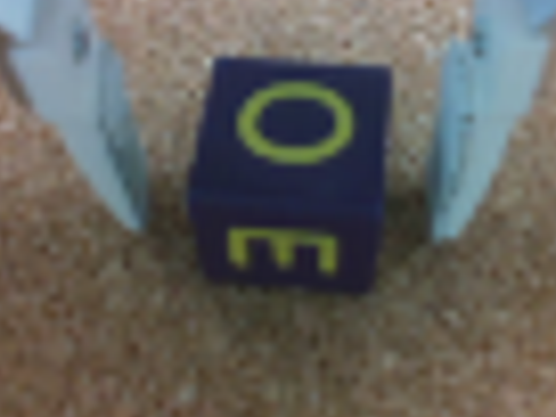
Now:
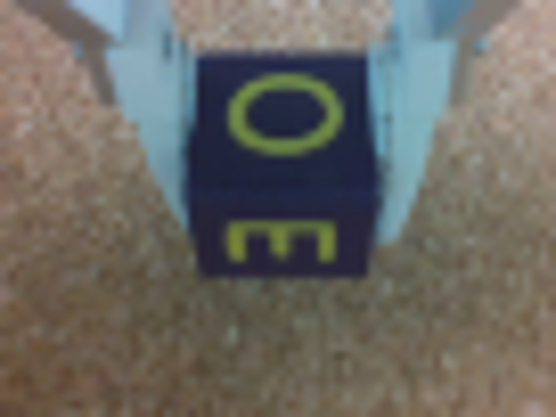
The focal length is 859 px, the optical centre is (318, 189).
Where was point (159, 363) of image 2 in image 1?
[96, 414]
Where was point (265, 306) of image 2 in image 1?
[238, 361]
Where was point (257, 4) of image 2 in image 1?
[300, 13]
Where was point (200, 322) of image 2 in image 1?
[156, 370]
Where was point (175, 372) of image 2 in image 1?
out of view
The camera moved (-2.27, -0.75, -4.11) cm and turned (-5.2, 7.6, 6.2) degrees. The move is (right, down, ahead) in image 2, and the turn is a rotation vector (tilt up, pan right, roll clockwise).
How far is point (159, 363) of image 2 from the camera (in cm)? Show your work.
In image 1: (96, 414)
Lens distortion: small
With the camera's turn undone = (96, 414) rotated by (5.2, -7.6, -6.2) degrees = (-2, 369)
Parallax in x = -2 - 159 = -161 px
Pixels from centre = -2 - 318 = -320 px
Depth = (focal length · move right - pixels from centre · move ahead) / parallax = (859 · (-2.27) - (-320) · (-4.11)) / (-161) = (-1949.93 - 1315.2) / (-161) = -3265.13 / (-161) = 20.3 cm
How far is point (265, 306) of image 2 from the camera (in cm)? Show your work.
In image 1: (238, 361)
Lens distortion: small
With the camera's turn undone = (238, 361) rotated by (5.2, -7.6, -6.2) degrees = (138, 298)
Parallax in x = 138 - 265 = -127 px
Pixels from centre = 138 - 318 = -180 px
Depth = (focal length · move right - pixels from centre · move ahead) / parallax = (859 · (-2.27) - (-180) · (-4.11)) / (-127) = (-1949.93 - 739.8) / (-127) = -2689.73 / (-127) = 21.2 cm
